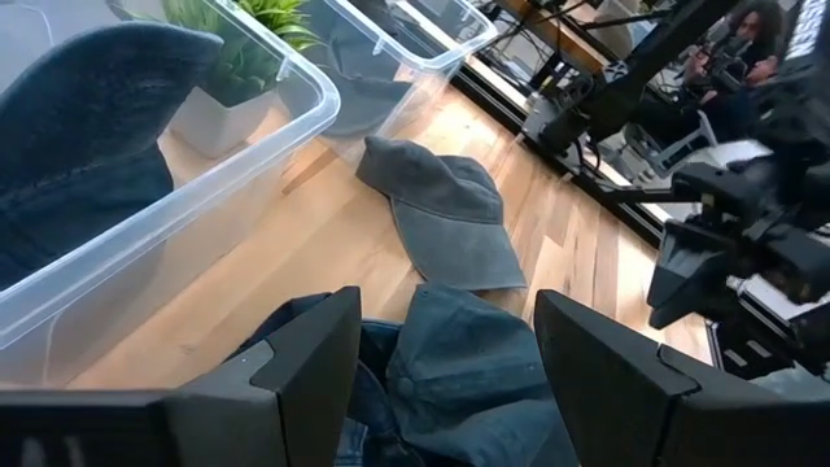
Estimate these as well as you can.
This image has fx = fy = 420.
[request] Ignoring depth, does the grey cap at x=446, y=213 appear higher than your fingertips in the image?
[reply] Yes.
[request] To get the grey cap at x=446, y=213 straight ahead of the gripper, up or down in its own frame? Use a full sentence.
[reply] To aim directly at the grey cap at x=446, y=213, the end effector must shift, in its own frame, down.
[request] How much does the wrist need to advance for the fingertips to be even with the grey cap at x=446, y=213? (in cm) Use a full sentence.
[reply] Ignoring sideways offset, the grey cap at x=446, y=213 is ahead of the fingertips along the tool axis by 33 centimetres.
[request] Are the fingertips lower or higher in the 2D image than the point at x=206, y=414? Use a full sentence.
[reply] The fingertips are higher in the 2D image.
